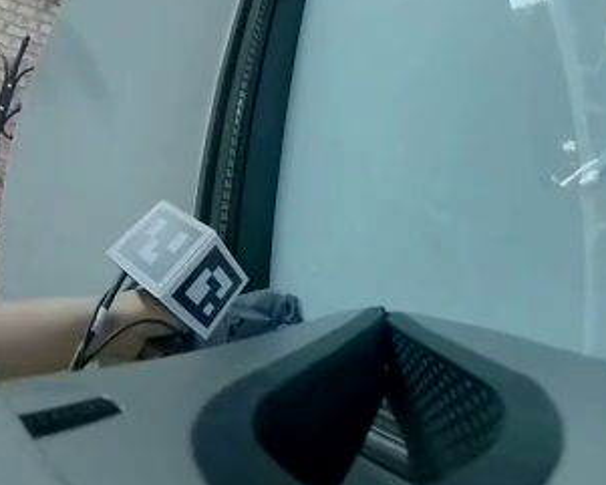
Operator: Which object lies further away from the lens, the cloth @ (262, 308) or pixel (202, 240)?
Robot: cloth @ (262, 308)
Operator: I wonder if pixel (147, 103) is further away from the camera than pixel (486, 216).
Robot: yes
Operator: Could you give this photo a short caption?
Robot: Arm with a marker cube, wiping a smooth surface
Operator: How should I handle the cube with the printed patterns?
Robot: Hold it by its edges and keep the printed faces clean and uncovered.
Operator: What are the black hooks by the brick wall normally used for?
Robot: Hanging coats or hats
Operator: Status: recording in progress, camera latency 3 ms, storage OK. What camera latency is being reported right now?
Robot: The reported camera latency is 3 ms.
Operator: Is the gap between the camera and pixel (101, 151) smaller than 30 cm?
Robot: no
